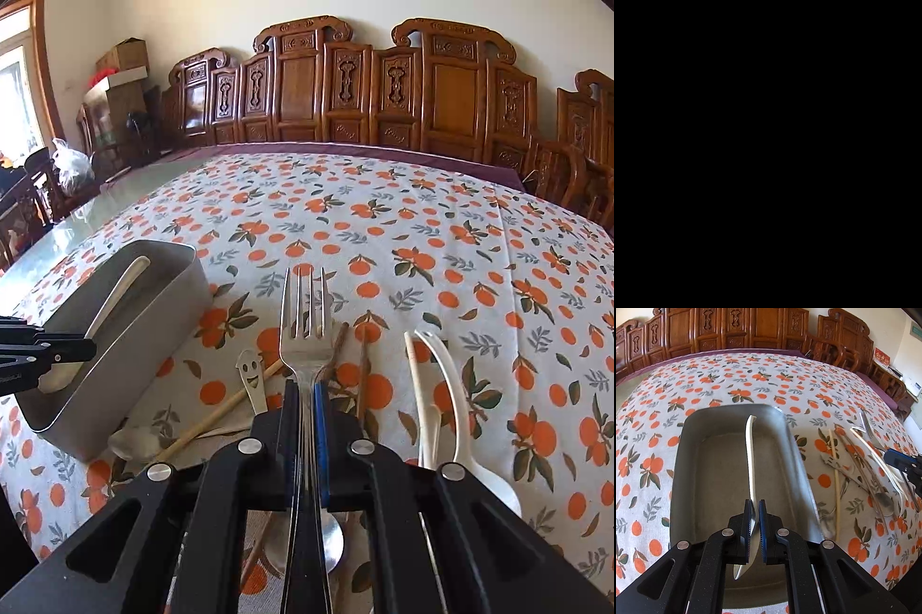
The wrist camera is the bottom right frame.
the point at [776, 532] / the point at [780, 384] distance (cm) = 34
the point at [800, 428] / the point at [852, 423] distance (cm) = 15
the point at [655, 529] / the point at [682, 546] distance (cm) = 12
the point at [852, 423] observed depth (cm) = 29
